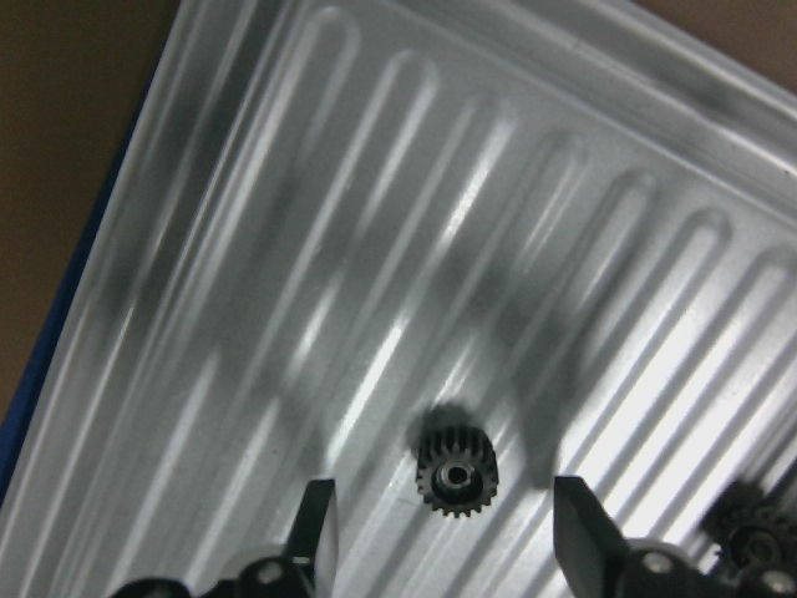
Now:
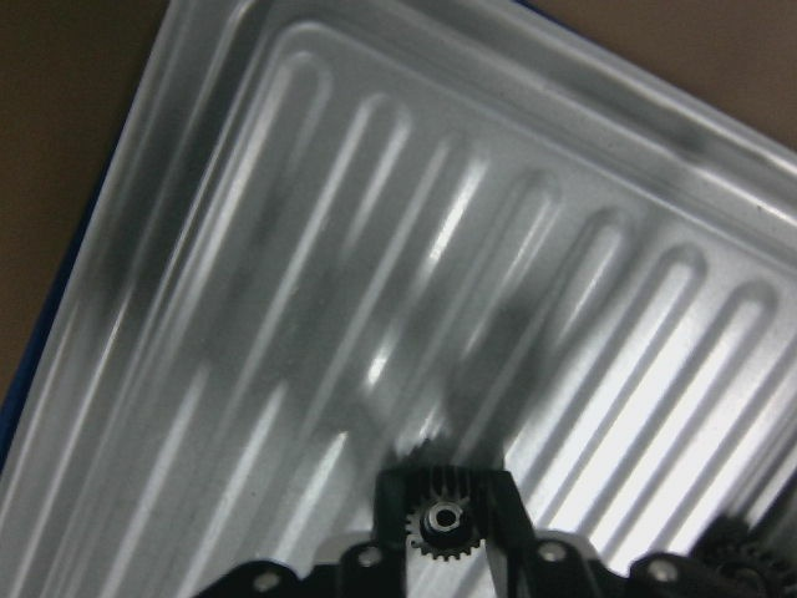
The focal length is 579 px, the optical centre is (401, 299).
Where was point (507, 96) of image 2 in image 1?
[536, 54]
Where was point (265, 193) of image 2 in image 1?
[291, 151]
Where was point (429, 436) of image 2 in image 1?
[448, 397]
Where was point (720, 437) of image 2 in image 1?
[739, 402]
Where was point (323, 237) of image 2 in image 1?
[347, 196]
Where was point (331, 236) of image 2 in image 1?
[356, 195]
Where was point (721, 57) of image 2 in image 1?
[753, 17]
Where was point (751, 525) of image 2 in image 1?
[766, 489]
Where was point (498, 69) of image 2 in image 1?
[527, 26]
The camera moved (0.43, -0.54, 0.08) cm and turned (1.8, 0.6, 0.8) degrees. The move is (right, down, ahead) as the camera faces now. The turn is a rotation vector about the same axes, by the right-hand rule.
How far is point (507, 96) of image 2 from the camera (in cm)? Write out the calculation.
In image 1: (536, 54)
Lens distortion: small
Corrected for the turn = (536, 54) rotated by (-1.8, -0.6, -0.8) degrees = (525, 74)
Parallax in y = 74 - 96 = -22 px
Pixels from centre = 74 - 299 = -225 px
Depth = (focal length · move down - pixels from centre · move ahead) / parallax = (579 · (-0.54) - (-225) · 0.08) / (-22) = (-312.66 - (-18)) / (-22) = -294.66 / (-22) = 13.4 cm
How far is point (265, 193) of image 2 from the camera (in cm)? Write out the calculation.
In image 1: (291, 151)
Lens distortion: small
Corrected for the turn = (291, 151) rotated by (-1.8, -0.6, -0.8) degrees = (284, 172)
Parallax in y = 172 - 193 = -21 px
Pixels from centre = 172 - 299 = -127 px
Depth = (focal length · move down - pixels from centre · move ahead) / parallax = (579 · (-0.54) - (-127) · 0.08) / (-21) = (-312.66 - (-10.16)) / (-21) = -302.5 / (-21) = 14.4 cm
